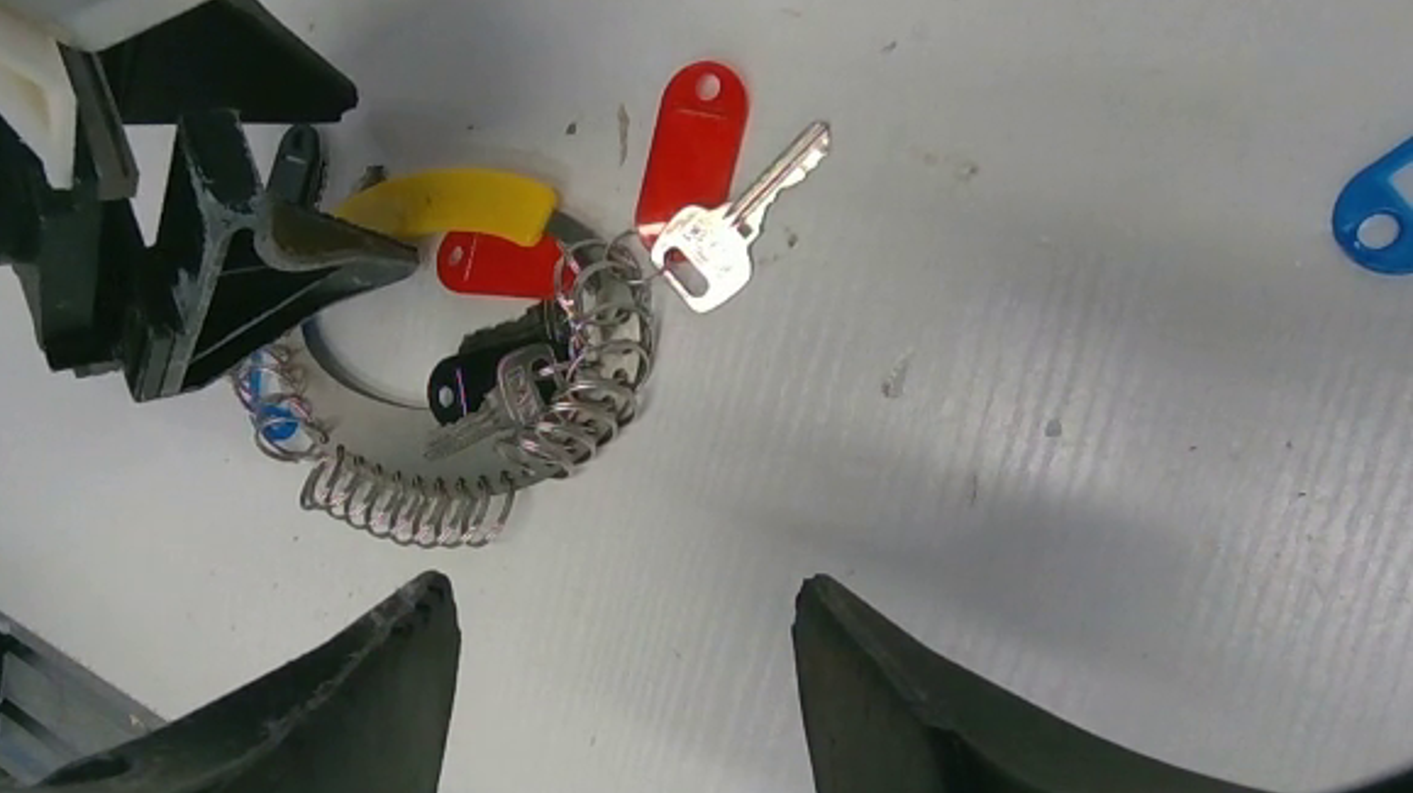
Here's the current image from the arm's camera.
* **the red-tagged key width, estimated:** 22 millimetres.
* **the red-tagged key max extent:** 36 millimetres.
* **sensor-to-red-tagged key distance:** 235 millimetres.
